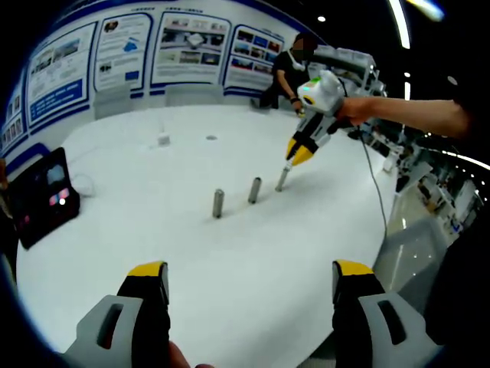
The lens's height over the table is two hundred nineteen millimetres.
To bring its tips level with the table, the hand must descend one hundred four millimetres.
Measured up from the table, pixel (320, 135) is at one hundred fifty-six millimetres.
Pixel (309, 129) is one hundred fifty-two millimetres above the table.
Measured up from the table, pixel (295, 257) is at zero millimetres.
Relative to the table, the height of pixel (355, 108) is two hundred thirty-five millimetres.
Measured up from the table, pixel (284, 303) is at zero millimetres.
